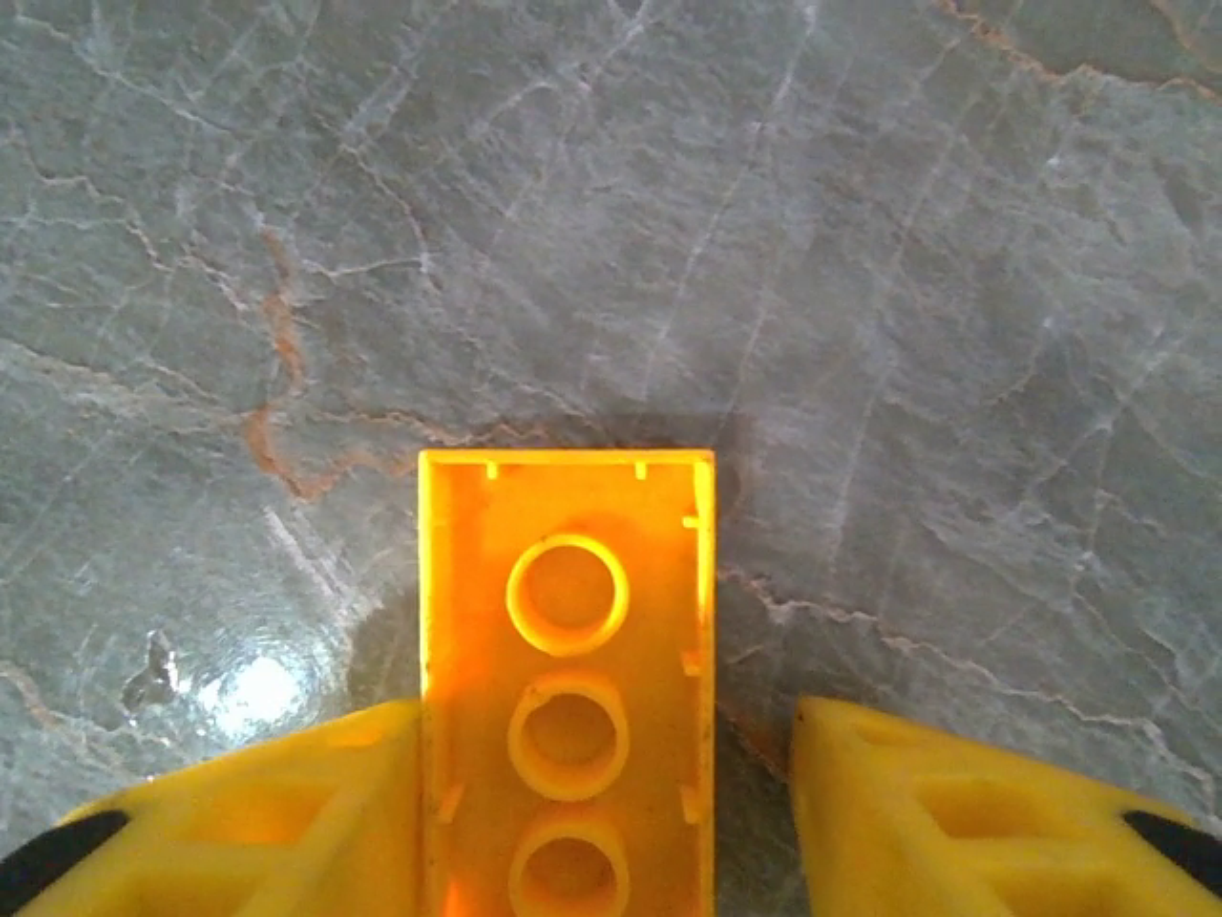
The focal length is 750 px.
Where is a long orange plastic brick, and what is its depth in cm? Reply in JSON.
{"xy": [566, 562], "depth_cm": 8.4}
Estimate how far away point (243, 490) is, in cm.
9.4
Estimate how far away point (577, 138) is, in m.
0.09
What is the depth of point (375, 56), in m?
0.09
